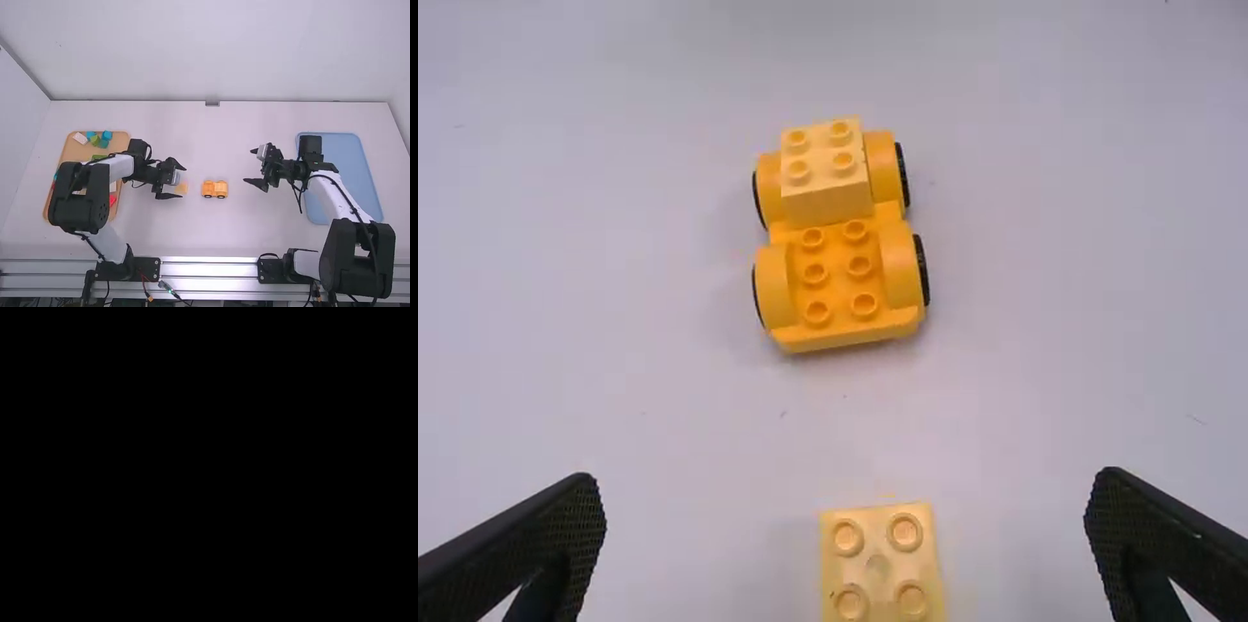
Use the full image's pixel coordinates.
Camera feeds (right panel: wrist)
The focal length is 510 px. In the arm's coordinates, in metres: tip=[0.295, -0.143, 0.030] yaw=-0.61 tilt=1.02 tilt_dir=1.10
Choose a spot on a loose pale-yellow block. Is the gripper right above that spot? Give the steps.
Loose pale-yellow block: pixel (878, 565)
Where the gripper would land: (889, 535)
Offset right in the image ≈ -0.003 m
Offset up in the image ≈ -0.007 m
Image right, in the arm's axes = (cos(yaw), sin(yaw)) = (cos(-0.61), sin(-0.61)) = (0.820, -0.573)
Image up, in the arm's axes = (-sin(yaw), cos(yaw)) = (0.573, 0.820)
Move = offset right × image right + offset up × image up = -0.003 × (0.820, -0.573) + (-0.007) × (0.573, 0.820) = (-0.006, -0.004) m
New position = tip + move = (0.295, -0.143) + (-0.006, -0.004) = (0.289, -0.147) m
Distance to move = √((-0.006)² + (-0.004)²) = 0.007 m
Lined up (within 0.02 m)? 0.007 < 0.02, so yes
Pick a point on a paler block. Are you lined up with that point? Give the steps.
Paler block: pixel (826, 194)
Where the gripper would land: (889, 535)
Offset right in the image ≈ -0.014 m
Offset up in the image ≈ 0.109 m
Image right, in the arm's axes = (cos(yaw), sin(yaw)) = (cos(-0.61), sin(-0.61)) = (0.820, -0.573)
Image up, in the arm's axes = (-sin(yaw), cos(yaw)) = (0.573, 0.820)
Move = offset right × image right + offset up × image up = -0.014 × (0.820, -0.573) + 0.109 × (0.573, 0.820) = (0.051, 0.097) m
New position = tip + move = (0.295, -0.143) + (0.051, 0.097) = (0.346, -0.046) m
Distance to move = √(0.051² + 0.097²) = 0.110 m
Lined up (within 0.02 m)? 0.110 ≥ 0.02, so no
